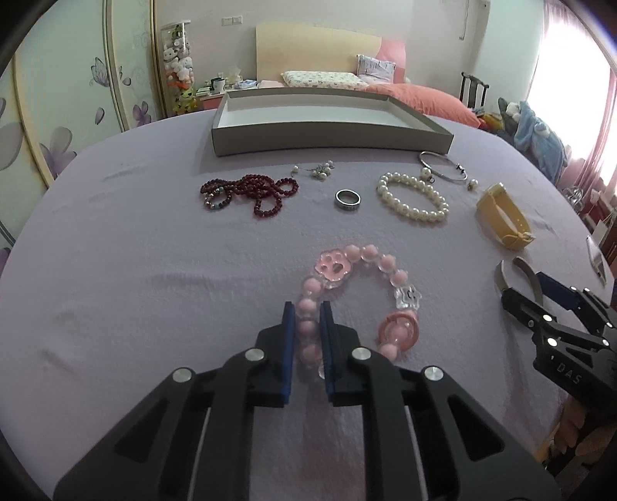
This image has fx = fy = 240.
The point at <416, 96> is at a depth of 103 cm.
The point at <459, 212> appears at a camera distance of 21 cm.
The estimated depth of the point at <404, 352> from the camera is 12 cm.
As for the point at <181, 86> and the point at <385, 318>, the farther away is the point at <181, 86>.
The actual distance between the point at <385, 318> and the point at <416, 96> is close to 141 cm.
